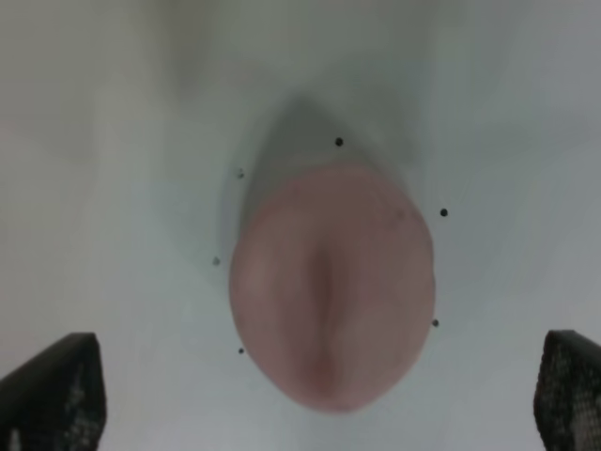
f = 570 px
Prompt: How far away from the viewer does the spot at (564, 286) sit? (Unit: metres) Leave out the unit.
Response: 0.193

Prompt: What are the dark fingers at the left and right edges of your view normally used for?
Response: Grasping and holding objects

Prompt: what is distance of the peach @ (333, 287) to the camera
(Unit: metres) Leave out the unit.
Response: 0.155

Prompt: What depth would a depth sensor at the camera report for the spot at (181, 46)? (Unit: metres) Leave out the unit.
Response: 0.174

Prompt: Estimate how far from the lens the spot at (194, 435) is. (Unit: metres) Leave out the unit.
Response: 0.205

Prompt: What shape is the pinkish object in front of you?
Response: It is a rounded, roughly oval shape.

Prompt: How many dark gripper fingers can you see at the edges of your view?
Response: You can see two dark gripper fingers.

